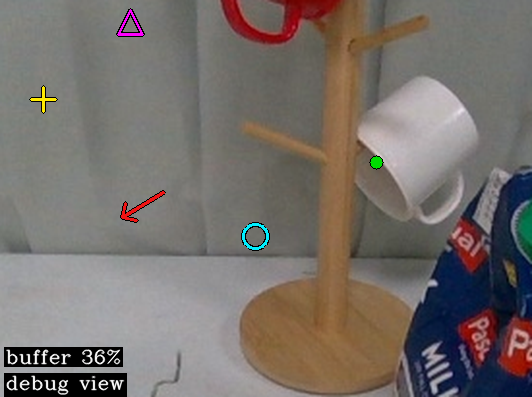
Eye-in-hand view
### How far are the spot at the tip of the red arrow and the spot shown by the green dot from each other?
The distance is about 0.231 metres.

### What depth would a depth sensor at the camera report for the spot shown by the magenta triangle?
Roughly 0.534 metres from the viewpoint.

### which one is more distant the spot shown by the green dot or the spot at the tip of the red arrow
My answer is the spot at the tip of the red arrow.

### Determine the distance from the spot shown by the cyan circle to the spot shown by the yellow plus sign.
I get 0.195 metres.

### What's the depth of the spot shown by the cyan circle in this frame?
It's roughly 0.633 metres from the lens.

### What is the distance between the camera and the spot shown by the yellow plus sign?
0.556 metres from the camera.

